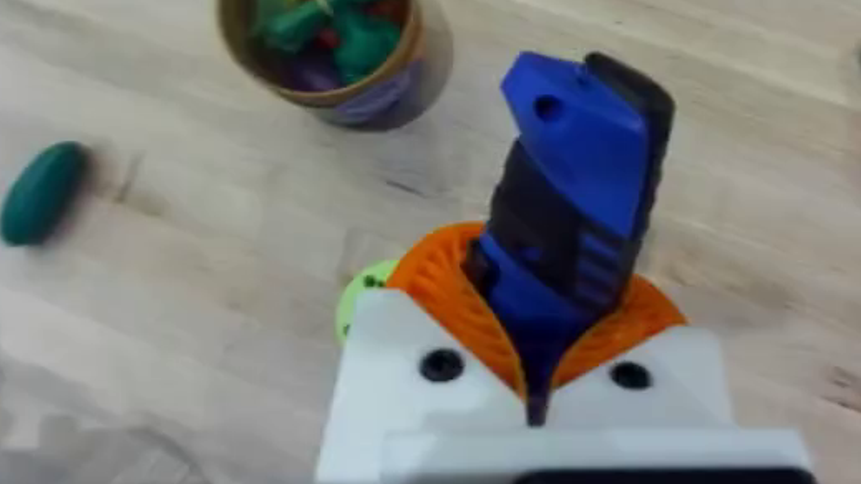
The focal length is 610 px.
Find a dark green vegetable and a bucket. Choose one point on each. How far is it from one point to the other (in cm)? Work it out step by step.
Dark green vegetable: at (43, 193), depth ≈ 46.5 cm
Bucket: at (321, 15), depth ≈ 42.6 cm
Gap across the image ≈ 25.7 cm
Depth gap = 46.5 - 42.6 = 3.9 cm
Total distance = √(gap across the image² + depth gap²) = √(25.7² + 3.9²) = 26.0 cm
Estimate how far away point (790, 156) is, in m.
0.488
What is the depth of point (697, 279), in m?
0.470
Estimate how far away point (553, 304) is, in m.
0.156
